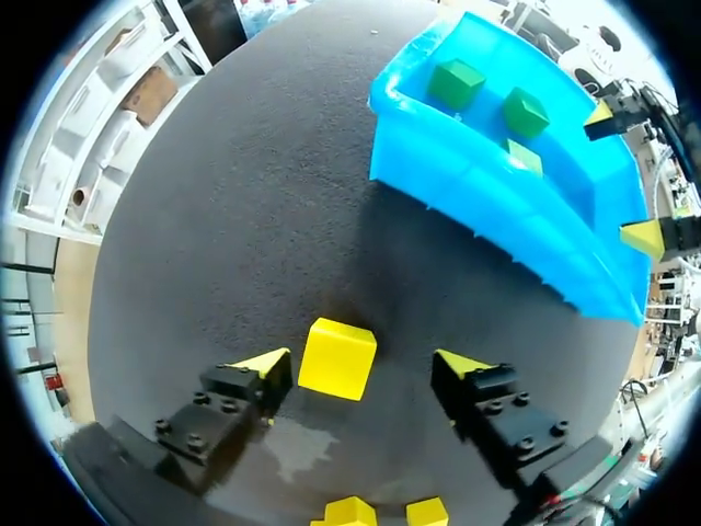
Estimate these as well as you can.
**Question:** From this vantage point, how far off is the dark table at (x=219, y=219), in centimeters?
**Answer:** Approx. 12.6 centimeters

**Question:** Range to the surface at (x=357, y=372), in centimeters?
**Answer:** Approx. 9.6 centimeters

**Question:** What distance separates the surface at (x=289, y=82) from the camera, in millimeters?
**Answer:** Approx. 139 millimeters

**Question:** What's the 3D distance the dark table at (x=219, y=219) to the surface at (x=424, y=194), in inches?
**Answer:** Approx. 4.9 inches

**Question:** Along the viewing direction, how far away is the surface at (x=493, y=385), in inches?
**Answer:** Approx. 2.4 inches

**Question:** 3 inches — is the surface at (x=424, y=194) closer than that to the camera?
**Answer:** No

